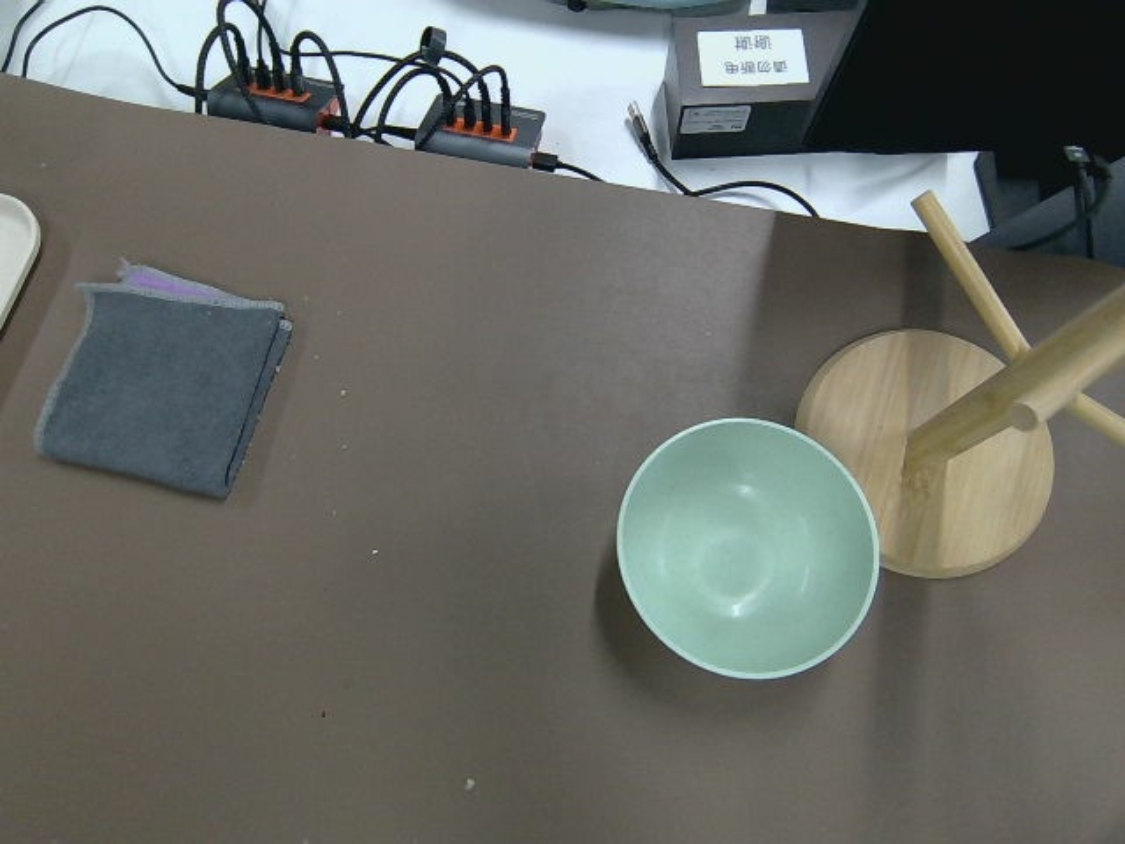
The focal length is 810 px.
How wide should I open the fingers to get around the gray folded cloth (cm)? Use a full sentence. For the gray folded cloth, the width is 12.5cm.
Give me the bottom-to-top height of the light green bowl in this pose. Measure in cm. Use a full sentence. The light green bowl stands 5.2cm high.
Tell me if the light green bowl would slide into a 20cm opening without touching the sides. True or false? True
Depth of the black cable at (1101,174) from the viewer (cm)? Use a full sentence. From the viewpoint of this photo, the black cable at (1101,174) is 59.9cm away.
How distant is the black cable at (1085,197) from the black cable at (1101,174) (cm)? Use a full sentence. The segment joining the black cable at (1101,174) and the black cable at (1085,197) has a length of 2.8cm.
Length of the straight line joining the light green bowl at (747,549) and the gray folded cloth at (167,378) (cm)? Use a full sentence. The distance from the light green bowl at (747,549) to the gray folded cloth at (167,378) is 36.4cm.
